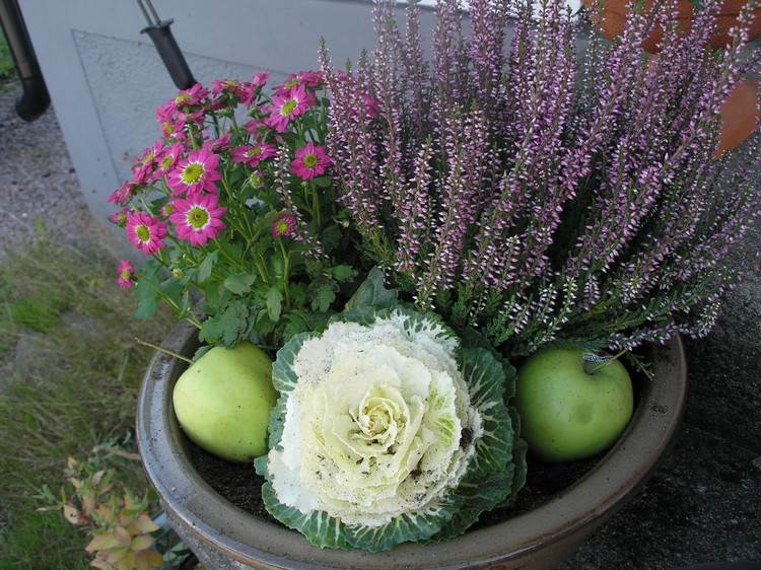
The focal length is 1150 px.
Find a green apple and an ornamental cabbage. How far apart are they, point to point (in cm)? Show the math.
Green apple: pixel (227, 402), depth ≈ 79.9 cm
Ornamental cabbage: pixel (389, 430), depth ≈ 69.9 cm
Gap in the image plane ≈ 11.1 cm
Depth gap = 79.9 - 69.9 = 10.0 cm
Straight-line distance = √(gap in the image plane² + depth gap²) = √(11.1² + 10.0²) = 14.9 cm
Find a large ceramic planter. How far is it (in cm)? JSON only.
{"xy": [474, 548], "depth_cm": 69.4}
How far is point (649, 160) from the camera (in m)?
0.760
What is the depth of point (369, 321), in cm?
77.7
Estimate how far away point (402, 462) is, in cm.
70.1
